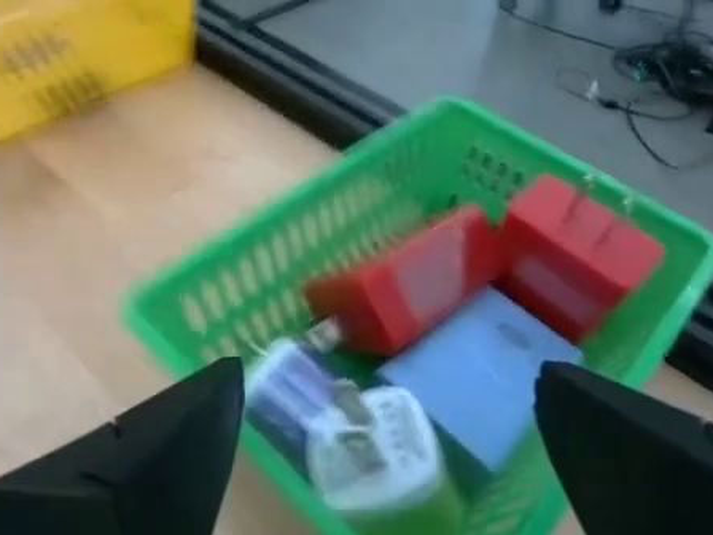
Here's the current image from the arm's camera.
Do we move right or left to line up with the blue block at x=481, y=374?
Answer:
Right.
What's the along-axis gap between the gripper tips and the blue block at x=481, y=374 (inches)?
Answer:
1.5in.
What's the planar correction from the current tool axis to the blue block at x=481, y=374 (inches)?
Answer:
1.3in right and 0.8in down.
